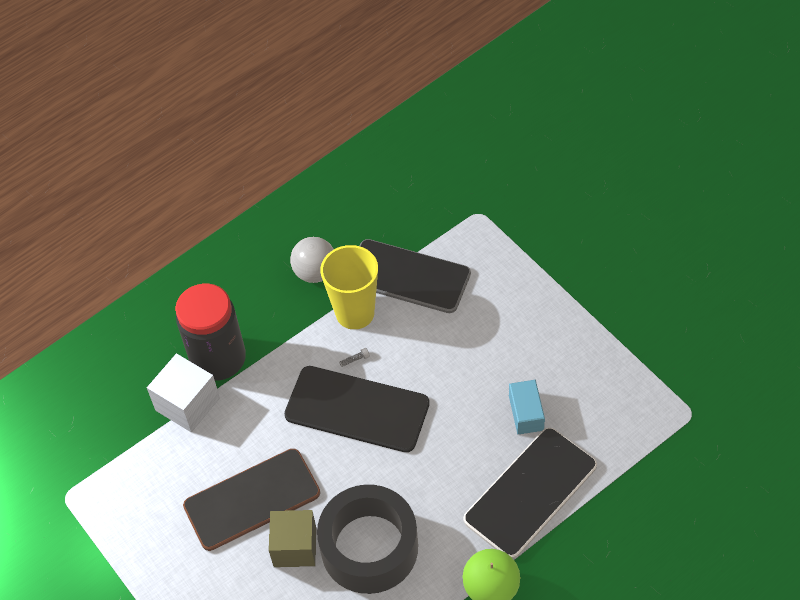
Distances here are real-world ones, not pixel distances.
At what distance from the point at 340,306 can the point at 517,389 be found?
231mm

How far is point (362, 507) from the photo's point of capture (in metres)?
1.59

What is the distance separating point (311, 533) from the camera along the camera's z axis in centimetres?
154.8

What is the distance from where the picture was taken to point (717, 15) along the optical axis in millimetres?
2003

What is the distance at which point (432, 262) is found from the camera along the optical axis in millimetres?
1783

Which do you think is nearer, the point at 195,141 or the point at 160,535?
the point at 160,535

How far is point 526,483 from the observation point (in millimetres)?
1611

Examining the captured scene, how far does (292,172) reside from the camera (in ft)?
9.77

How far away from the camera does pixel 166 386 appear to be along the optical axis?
1648mm

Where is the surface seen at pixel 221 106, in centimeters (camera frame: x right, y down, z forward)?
(-38.5, -41.7, 308.7)

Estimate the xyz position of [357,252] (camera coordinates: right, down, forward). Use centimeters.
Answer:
(-5.0, -5.6, 169.8)

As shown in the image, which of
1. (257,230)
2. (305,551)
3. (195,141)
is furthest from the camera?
(195,141)

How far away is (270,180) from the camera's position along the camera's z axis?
9.743ft

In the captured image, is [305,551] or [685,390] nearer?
[305,551]

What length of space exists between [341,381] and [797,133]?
2.283 ft

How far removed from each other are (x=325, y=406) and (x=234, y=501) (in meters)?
0.16

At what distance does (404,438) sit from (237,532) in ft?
0.72

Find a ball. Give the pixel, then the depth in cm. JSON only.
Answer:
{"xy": [309, 258], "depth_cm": 174.2}
